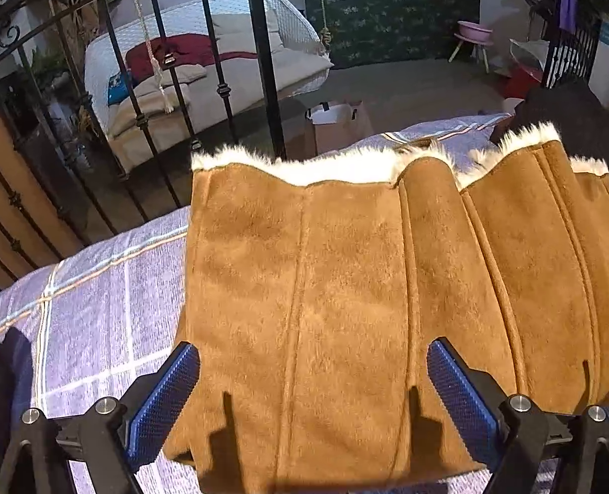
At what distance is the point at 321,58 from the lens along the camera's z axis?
1.221 m

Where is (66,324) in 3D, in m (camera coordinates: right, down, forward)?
(-0.302, 0.095, 0.291)

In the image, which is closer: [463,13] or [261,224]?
[261,224]

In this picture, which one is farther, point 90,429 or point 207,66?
point 207,66

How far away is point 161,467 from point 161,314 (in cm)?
15.9

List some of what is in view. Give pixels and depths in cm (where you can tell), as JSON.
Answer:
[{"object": "bed", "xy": [105, 298], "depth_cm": 31.3}, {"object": "tan suede coat", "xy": [355, 298]}]

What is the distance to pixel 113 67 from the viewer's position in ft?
3.803

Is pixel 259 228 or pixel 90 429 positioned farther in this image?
pixel 259 228

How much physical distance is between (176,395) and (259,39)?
78.1 centimetres

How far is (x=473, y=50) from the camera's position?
2172 mm

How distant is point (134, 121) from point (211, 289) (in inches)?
44.43

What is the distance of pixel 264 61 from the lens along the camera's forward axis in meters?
0.669

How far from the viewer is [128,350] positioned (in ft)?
0.881

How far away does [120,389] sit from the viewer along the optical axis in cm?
23.8

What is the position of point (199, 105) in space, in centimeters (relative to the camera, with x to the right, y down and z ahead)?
(-41.4, -55.7, 106.7)

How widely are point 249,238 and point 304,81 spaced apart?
4.102 ft

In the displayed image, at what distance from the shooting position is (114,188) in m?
1.369

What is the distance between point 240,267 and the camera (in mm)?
186
